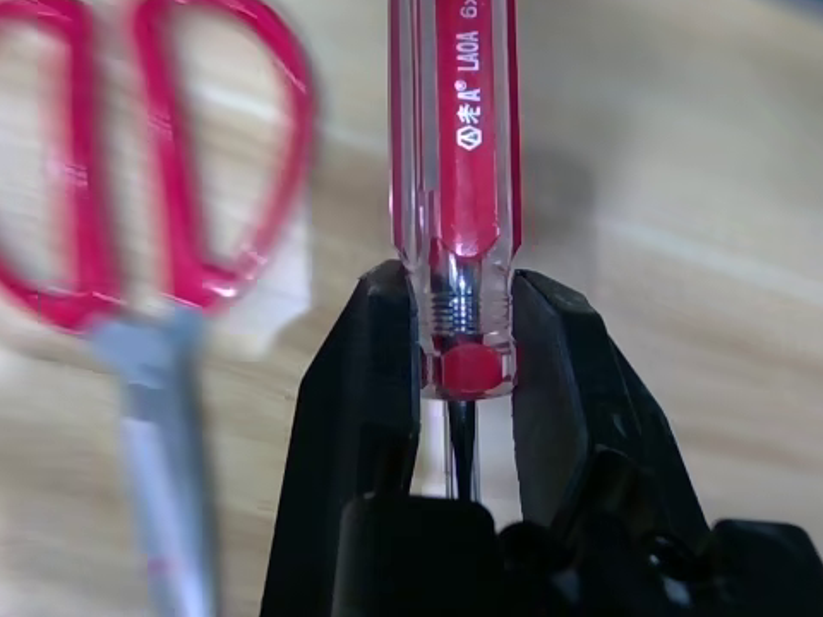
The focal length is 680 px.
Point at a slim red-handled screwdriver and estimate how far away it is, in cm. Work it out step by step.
Location: (455, 149)
Edge pixels: (391, 193), (520, 193)
Apparent size = 520 − 391 = 129 px
Real size ≈ 2.3 cm
Depth = focal length × real size / apparent size = 680 × 2.3 / 129 = 12.1 cm
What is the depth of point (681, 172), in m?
0.19
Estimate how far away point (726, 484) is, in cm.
17.1
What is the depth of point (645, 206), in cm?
18.8
